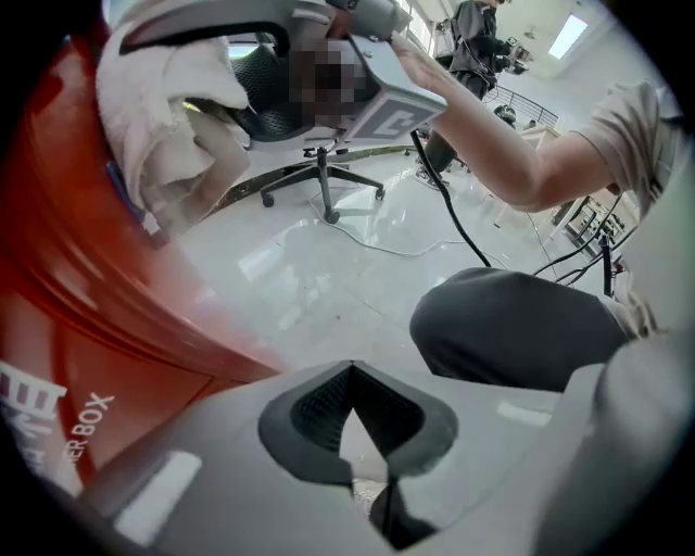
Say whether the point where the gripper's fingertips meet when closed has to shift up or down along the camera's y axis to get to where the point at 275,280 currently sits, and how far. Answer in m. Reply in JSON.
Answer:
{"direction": "up", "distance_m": 0.052}

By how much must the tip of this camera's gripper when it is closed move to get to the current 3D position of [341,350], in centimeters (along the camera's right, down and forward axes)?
(-2.7, 12.2, 28.2)

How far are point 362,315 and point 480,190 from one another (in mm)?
2085

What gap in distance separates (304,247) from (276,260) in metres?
0.116

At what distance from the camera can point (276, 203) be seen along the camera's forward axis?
0.792m

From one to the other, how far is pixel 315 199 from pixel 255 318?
69.0cm

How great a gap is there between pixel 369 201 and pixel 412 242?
37.3cm

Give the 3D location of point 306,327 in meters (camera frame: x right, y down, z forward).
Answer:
(-0.113, 0.126, 0.421)

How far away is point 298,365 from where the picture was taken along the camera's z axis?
36.1cm

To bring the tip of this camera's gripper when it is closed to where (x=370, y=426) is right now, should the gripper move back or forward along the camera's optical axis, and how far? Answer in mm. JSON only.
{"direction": "back", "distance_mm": 23}

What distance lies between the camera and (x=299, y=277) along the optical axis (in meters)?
0.517

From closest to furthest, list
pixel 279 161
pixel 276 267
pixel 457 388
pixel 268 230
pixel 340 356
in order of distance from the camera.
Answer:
pixel 457 388, pixel 340 356, pixel 276 267, pixel 268 230, pixel 279 161

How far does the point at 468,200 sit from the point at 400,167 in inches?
28.19

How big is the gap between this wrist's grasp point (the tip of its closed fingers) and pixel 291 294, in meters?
0.409

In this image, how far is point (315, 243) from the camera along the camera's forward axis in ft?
2.018

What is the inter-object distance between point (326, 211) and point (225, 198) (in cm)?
62.0

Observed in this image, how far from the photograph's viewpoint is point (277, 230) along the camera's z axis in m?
0.653

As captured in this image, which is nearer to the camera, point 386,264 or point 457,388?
point 457,388

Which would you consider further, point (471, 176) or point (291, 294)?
point (471, 176)

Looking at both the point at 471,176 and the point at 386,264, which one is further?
the point at 471,176

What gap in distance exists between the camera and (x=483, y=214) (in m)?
1.016

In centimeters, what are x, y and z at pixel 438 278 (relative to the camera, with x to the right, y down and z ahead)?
(32.3, -0.6, 55.5)

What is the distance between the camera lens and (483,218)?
0.964 m

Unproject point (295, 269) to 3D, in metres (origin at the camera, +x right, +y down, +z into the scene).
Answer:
(-0.179, -0.035, 0.534)

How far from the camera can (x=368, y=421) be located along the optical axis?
90mm

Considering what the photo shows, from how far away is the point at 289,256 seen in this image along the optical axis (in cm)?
56.6

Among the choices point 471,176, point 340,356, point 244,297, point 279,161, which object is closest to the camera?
point 340,356
